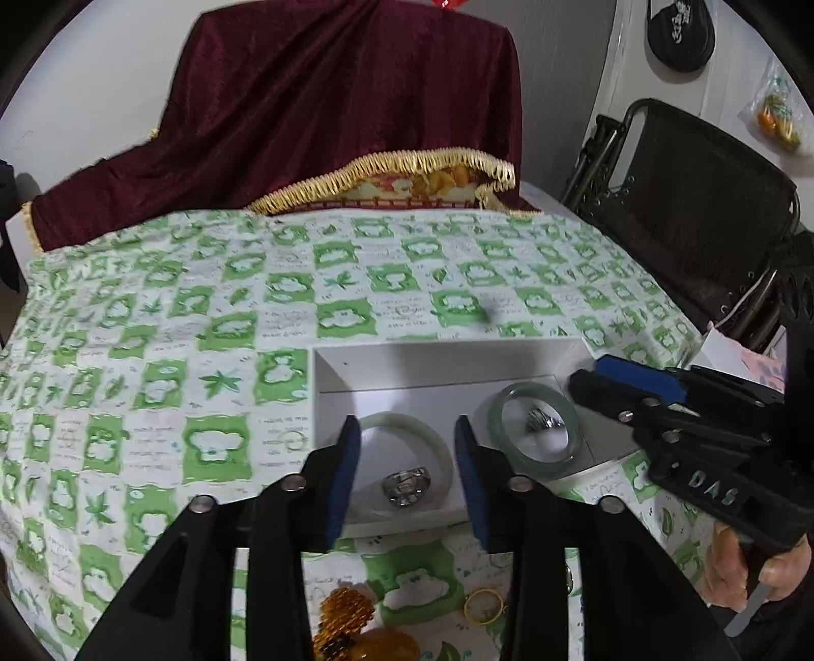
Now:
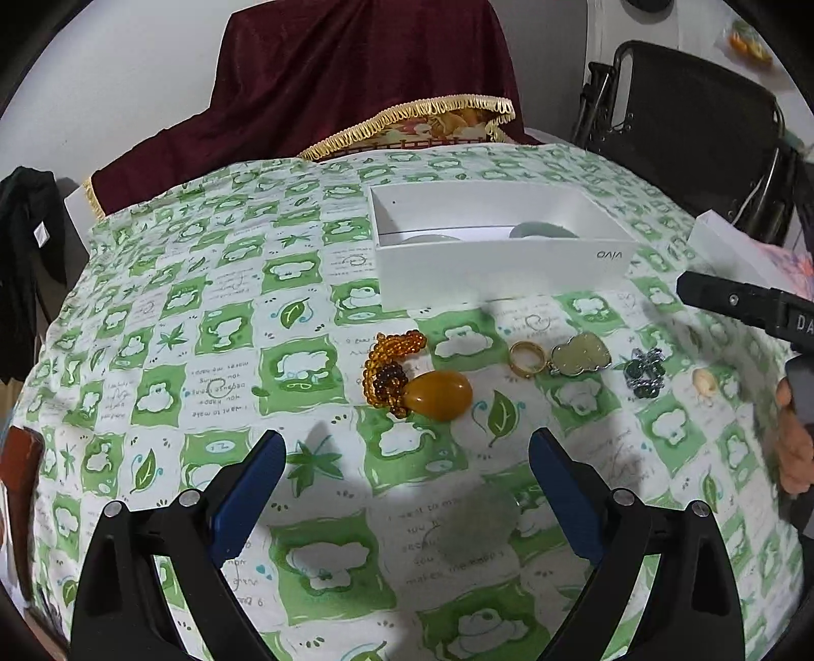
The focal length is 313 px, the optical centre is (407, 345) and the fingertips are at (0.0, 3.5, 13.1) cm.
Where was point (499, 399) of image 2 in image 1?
[446, 649]
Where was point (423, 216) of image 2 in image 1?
[383, 378]
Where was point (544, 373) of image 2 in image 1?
[498, 620]
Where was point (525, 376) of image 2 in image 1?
[478, 623]
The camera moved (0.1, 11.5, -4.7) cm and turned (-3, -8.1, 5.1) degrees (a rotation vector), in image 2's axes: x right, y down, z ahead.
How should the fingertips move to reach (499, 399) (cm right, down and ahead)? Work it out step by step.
Match in image 1: (446, 649)
Lens distortion: too large to triangulate
Depth by eye ≈ 14.8 cm
Right of the camera ≈ 4.5 cm
Down from the camera ≈ 2.6 cm
Offset = (right, down, depth) - fingertips = (4.5, 2.6, 14.8) - (0.0, 3.5, 13.1) = (4.5, -0.9, 1.7) cm
Between the fingers? no
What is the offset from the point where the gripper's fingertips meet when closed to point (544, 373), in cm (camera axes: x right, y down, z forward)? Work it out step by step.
Match in image 1: (498, 620)
Lens distortion: too large to triangulate
Depth by eye ≈ 15.7 cm
Right of the camera ≈ 7.4 cm
Down from the camera ≈ 1.5 cm
Offset = (right, down, depth) - fingertips = (7.4, 1.5, 15.7) - (0.0, 3.5, 13.1) = (7.4, -2.0, 2.6) cm
Between the fingers? no
